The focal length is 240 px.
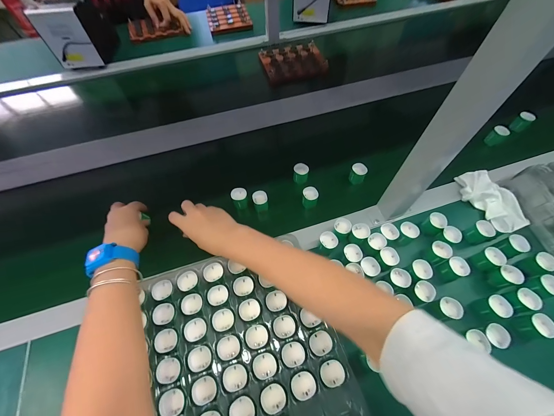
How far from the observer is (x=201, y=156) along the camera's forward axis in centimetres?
81.8

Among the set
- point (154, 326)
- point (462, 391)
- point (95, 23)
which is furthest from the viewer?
point (95, 23)

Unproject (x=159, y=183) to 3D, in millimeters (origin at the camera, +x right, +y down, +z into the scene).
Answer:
(-392, -81, 800)

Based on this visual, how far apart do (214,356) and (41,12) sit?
0.93m

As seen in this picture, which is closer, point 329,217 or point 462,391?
point 462,391

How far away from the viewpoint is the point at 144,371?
251mm

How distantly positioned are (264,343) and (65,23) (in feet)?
3.06

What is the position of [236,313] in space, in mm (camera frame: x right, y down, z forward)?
(-58, 150, 342)

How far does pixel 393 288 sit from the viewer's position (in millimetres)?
364

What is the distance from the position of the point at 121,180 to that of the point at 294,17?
83.1 cm

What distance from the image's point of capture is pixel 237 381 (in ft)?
1.02

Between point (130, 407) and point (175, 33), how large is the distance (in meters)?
1.06

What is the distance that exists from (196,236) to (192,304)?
0.10 metres

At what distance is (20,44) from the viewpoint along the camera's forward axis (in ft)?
2.77

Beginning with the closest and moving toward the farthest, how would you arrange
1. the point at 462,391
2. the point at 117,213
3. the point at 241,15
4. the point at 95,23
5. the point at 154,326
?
the point at 462,391
the point at 154,326
the point at 117,213
the point at 95,23
the point at 241,15

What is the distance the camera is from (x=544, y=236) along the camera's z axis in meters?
0.42

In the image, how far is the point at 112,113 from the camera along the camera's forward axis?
0.93 metres

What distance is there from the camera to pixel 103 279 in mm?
298

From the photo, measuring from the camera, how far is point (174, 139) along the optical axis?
0.78 metres

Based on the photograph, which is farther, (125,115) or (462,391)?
(125,115)

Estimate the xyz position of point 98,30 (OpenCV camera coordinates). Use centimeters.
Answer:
(-54.1, -53.7, 72.8)

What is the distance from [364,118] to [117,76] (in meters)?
0.79

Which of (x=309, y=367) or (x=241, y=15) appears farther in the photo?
(x=241, y=15)
